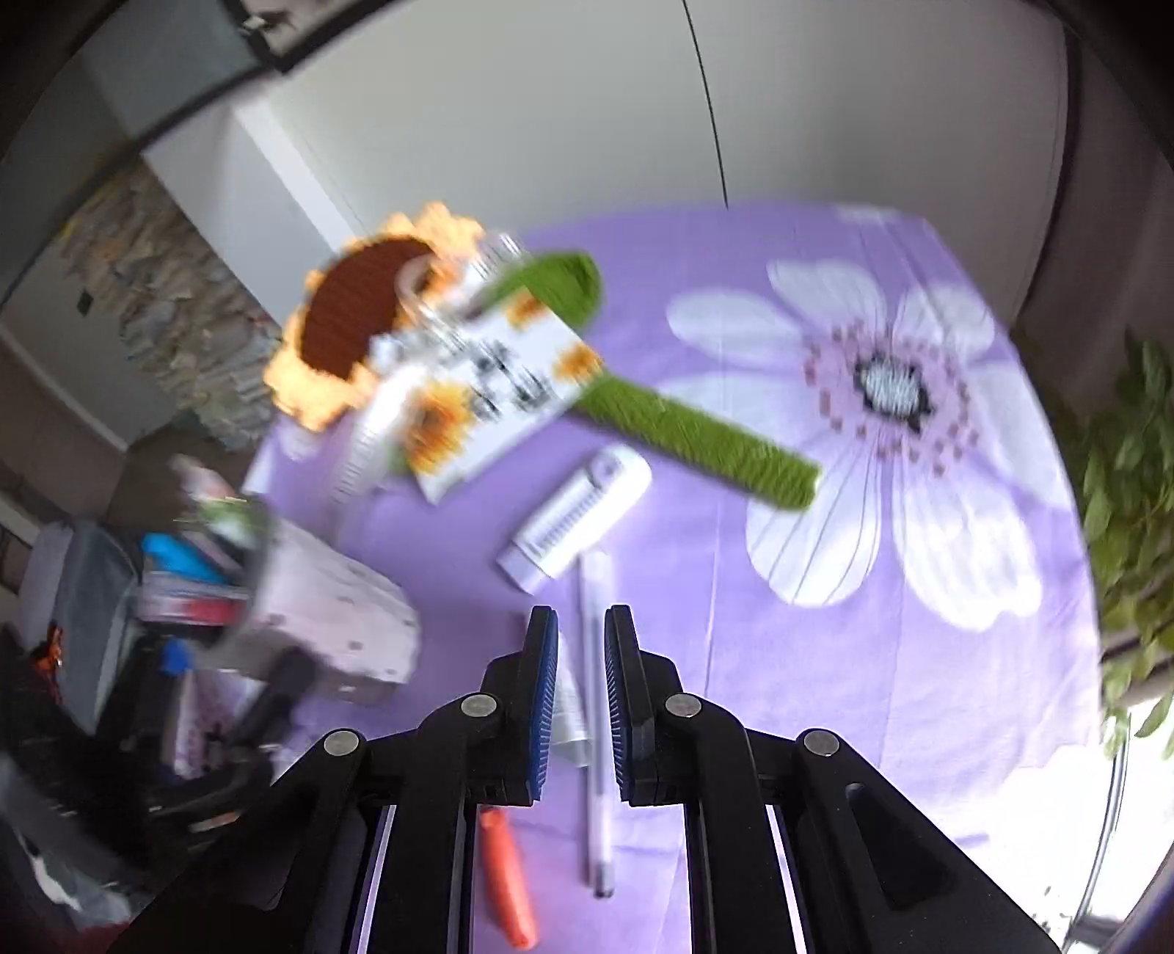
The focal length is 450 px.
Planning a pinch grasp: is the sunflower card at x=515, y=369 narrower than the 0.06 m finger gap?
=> Nope.
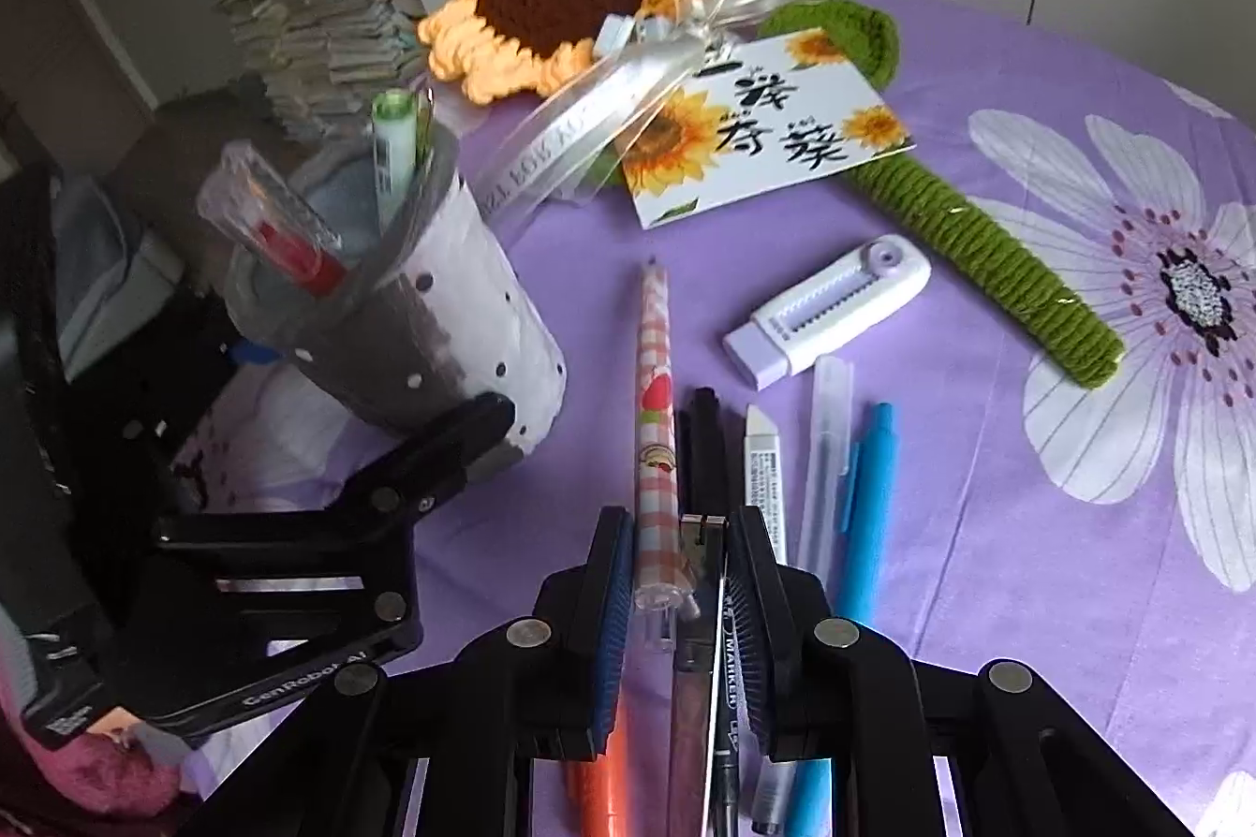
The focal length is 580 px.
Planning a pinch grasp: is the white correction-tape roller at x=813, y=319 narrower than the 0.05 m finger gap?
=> Yep.
